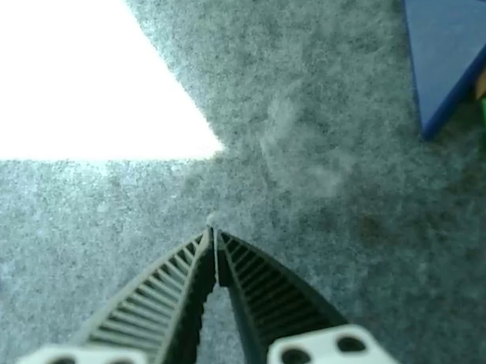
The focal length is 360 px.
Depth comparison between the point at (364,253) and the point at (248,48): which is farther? point at (248,48)
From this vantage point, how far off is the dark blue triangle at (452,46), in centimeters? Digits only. 11.9
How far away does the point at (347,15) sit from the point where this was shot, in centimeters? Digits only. 14.9
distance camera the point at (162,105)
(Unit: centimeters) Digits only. 17.1
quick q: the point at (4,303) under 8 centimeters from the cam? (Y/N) N
